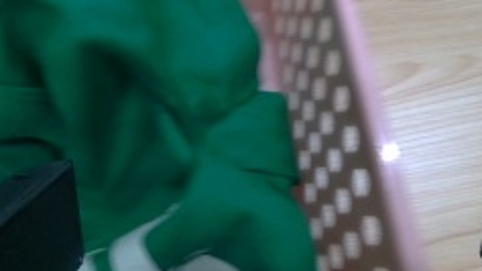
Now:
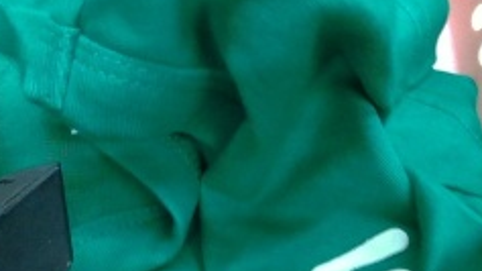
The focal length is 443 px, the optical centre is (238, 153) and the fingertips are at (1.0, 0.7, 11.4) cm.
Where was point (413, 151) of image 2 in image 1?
[235, 146]
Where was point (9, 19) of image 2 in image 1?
out of view
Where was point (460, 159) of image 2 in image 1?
[266, 151]
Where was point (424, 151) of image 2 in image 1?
[241, 146]
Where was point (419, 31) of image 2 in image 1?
[232, 61]
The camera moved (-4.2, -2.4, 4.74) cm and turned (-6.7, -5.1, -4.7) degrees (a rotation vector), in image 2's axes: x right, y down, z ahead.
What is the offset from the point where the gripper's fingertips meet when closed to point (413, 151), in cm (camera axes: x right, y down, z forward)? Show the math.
In image 1: (235, 146)
Lens distortion: small
With the camera's turn undone = (235, 146) rotated by (6.7, 5.1, 4.7) degrees = (277, 95)
Parallax in x = 277 - 413 = -136 px
Pixels from centre = 277 - 238 = 39 px
Depth = (focal length * move right - pixels from centre * move ahead) / parallax = (443 * (-4.2) - 39 * 4.74) / (-136) = (-1860.6 - 184.86) / (-136) = -2045.46 / (-136) = 15.0 cm
Right of the camera = (x - centre x) * depth / focal length = (413 - 238) * 15.0 / 443 = 5.9 cm
Down from the camera = (y - centre y) * depth / focal length = (151 - 153) * 15.0 / 443 = -0.1 cm
Offset = (right, down, depth) - fingertips = (5.9, -0.1, 15.0) - (1.0, 0.7, 11.4) = (4.9, -0.8, 3.6) cm
Between the fingers? no
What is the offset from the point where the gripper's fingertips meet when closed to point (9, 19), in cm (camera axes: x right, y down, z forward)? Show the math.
In image 1: out of view, so can't triangulate
Estimated depth ≈ 12.9 cm
Right of the camera = (x - centre x) * depth / focal length = (9 - 238) * 12.9 / 443 = -6.7 cm
Down from the camera = (y - centre y) * depth / focal length = (19 - 153) * 12.9 / 443 = -3.9 cm
Offset = (right, down, depth) - fingertips = (-6.7, -3.9, 12.9) - (1.0, 0.7, 11.4) = (-7.7, -4.6, 1.5) cm
Between the fingers? no
